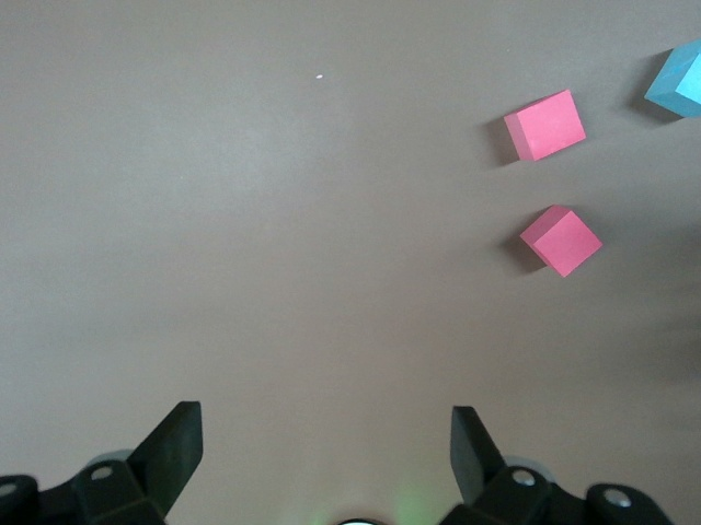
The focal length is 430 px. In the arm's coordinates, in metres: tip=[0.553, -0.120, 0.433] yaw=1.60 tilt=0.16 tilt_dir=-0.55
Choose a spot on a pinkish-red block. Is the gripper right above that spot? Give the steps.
Pinkish-red block: pixel (546, 126)
Going straight down, the gripper lands at: (374, 242)
Gap right in the picture ≈ 0.199 m
Gap up in the picture ≈ 0.143 m
Picture right, in the arm's axes = (cos(yaw), sin(yaw)) = (cos(1.60), sin(1.60)) = (-0.029, 1.000)
Picture up, in the arm's axes = (-sin(yaw), cos(yaw)) = (-1.000, -0.029)
Move = gap right × picture right + gap up × picture up = 0.199 × (-0.029, 1.000) + 0.143 × (-1.000, -0.029) = (-0.149, 0.195) m
New position = tip + move = (0.553, -0.120) + (-0.149, 0.195) = (0.404, 0.075) m
Distance to move = √((-0.149)² + 0.195²) = 0.245 m
Lined up (within 0.02 m)? 0.245 ≥ 0.02, so no
